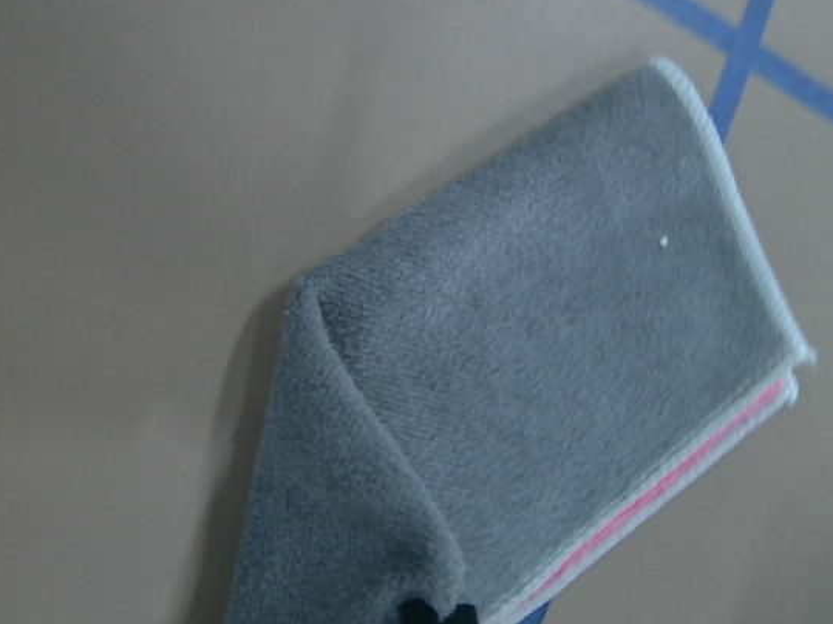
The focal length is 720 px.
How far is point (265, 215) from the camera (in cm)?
20.3
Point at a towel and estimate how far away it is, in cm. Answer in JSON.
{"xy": [533, 356], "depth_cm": 21.9}
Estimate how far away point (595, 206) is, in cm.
22.4
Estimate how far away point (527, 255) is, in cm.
21.8
